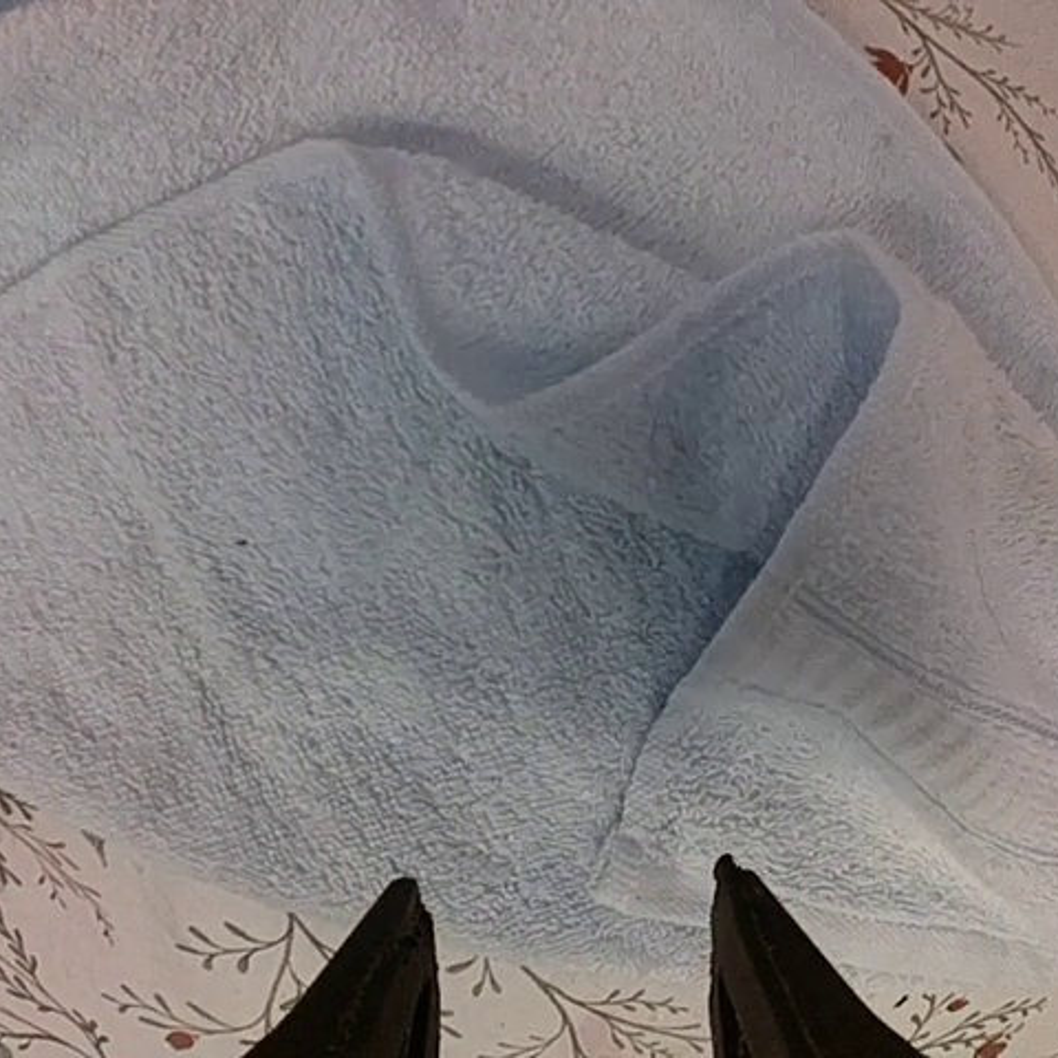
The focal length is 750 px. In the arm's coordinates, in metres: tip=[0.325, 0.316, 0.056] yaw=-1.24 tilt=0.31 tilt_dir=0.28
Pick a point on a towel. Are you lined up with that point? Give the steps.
Towel: at (435, 446)
Spot straight below the gripper: (567, 761)
Offset right in the image ≈ -0.023 m
Offset up in the image ≈ 0.061 m
Image right, in the arm's axes = (cos(yaw), sin(yaw)) = (cos(-1.24), sin(-1.24)) = (0.325, -0.946)
Image up, in the arm's axes = (-sin(yaw), cos(yaw)) = (0.946, 0.325)
Move = offset right × image right + offset up × image up = -0.023 × (0.325, -0.946) + 0.061 × (0.946, 0.325) = (0.050, 0.042) m
Goal = tip + move = (0.325, 0.316) + (0.050, 0.042) = (0.375, 0.358) m
Distance to move = √(0.050² + 0.042²) = 0.065 m
Lined up (within 0.02 m)? 0.065 ≥ 0.02, so no
